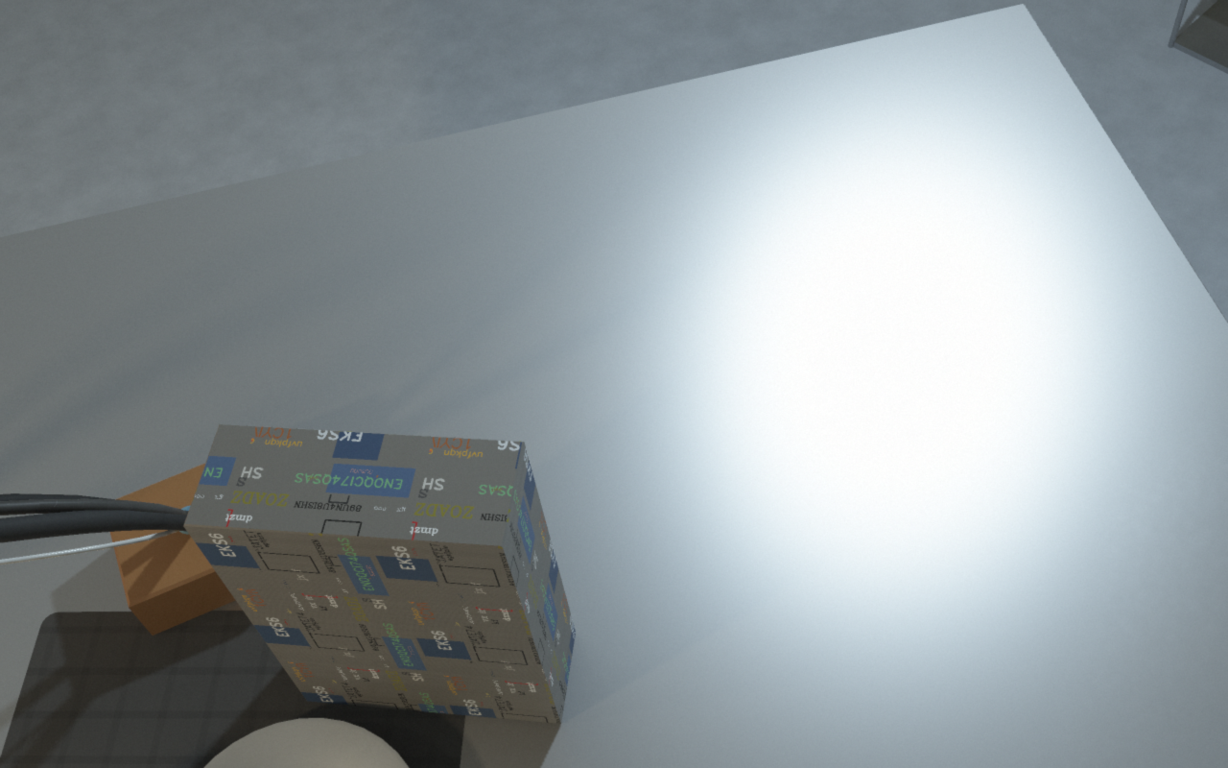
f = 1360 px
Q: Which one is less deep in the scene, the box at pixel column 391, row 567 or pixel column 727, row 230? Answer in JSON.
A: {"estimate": "box at pixel column 391, row 567"}
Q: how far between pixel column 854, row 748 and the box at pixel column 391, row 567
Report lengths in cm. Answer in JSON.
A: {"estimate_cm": 31.0}
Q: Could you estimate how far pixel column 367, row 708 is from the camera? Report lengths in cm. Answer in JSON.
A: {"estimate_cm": 85.8}
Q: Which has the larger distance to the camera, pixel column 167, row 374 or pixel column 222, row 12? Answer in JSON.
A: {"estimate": "pixel column 222, row 12"}
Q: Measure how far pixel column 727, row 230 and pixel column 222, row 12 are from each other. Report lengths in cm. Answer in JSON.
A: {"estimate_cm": 185.3}
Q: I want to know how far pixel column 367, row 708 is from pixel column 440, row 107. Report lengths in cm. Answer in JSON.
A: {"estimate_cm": 169.0}
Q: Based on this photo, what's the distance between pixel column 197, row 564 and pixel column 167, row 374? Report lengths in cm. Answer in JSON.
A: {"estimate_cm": 20.8}
